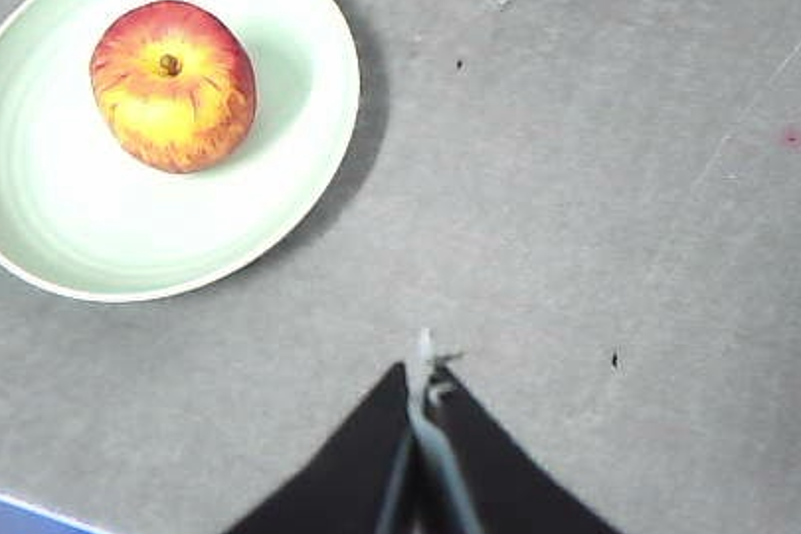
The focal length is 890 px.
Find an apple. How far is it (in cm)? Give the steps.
Position in the image: (175, 80)
Edges: (136, 8), (214, 163)
Size in pixels = sqrt((214 - 136)**2 + (163 - 8)**2) = 174 px
Real size ~ 7.6 cm
Distance = focal length * real size / size in pixels = 890 * 7.6 / 174 = 38.9 cm
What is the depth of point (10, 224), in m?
0.420
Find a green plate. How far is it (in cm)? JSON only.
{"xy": [95, 226], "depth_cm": 42.9}
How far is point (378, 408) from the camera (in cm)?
11.1
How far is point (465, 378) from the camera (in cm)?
37.9
